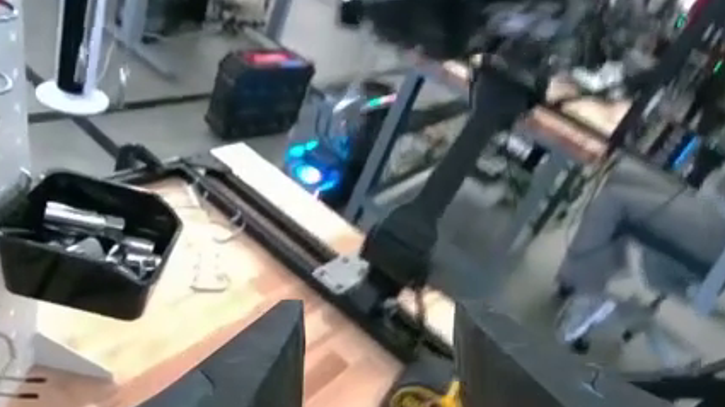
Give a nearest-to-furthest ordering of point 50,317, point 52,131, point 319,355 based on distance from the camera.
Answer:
point 50,317, point 319,355, point 52,131

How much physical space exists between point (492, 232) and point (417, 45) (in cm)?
256.4

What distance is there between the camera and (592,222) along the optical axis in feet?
7.33

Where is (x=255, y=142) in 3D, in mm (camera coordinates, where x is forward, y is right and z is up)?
(2576, -504, 284)

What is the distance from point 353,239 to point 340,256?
0.08m

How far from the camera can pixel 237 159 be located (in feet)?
3.05

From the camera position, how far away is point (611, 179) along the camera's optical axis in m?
2.14

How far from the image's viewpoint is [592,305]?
95.10 inches

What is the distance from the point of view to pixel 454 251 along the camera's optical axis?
8.353ft

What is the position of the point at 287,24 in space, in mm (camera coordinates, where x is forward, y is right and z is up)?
(3917, -531, 1254)

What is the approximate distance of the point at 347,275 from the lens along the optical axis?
75.2 centimetres

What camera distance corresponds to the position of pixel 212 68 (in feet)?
10.47

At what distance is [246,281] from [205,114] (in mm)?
2031

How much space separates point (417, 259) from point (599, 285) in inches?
73.87

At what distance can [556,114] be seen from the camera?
6.091 feet

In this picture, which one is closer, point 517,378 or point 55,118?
point 517,378

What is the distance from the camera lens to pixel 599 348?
7.747 feet

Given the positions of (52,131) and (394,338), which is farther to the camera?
(52,131)

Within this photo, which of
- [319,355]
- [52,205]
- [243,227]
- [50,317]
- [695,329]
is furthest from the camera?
[695,329]

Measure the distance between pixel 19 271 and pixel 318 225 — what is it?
1.743ft

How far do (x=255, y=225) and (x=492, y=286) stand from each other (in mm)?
1817

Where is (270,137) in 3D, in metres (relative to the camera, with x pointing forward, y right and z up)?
(2.664, -0.446, 0.318)

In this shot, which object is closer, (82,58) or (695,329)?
(82,58)
